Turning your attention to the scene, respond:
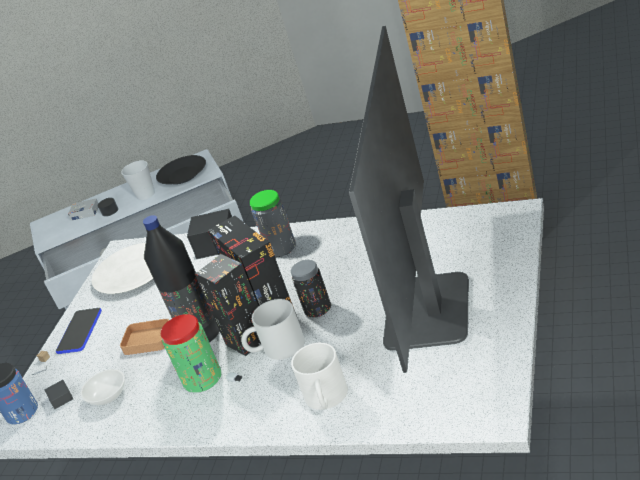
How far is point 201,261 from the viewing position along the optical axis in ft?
7.64

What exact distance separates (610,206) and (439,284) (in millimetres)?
1648

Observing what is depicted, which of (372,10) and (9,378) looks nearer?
(9,378)

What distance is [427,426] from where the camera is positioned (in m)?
1.69

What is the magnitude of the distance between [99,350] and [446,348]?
802 mm

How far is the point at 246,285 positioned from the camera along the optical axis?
1.93 metres

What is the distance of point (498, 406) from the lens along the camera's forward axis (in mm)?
1682

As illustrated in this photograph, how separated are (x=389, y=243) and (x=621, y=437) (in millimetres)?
1277

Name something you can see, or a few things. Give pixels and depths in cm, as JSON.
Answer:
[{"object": "phone", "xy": [79, 331], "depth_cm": 221.0}, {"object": "jar", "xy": [273, 222], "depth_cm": 219.3}]

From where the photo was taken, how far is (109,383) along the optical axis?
2.02m

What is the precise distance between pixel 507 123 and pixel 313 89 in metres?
1.51

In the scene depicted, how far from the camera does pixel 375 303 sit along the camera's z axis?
2.01 meters

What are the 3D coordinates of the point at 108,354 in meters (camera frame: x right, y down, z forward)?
(-0.472, 0.256, 2.120)

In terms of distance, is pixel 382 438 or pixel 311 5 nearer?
pixel 382 438

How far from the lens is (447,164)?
128.08 inches

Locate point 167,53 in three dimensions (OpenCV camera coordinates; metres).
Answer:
(-0.666, -0.814, 4.148)

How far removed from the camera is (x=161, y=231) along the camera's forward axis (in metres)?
1.93

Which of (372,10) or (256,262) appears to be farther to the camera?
(372,10)
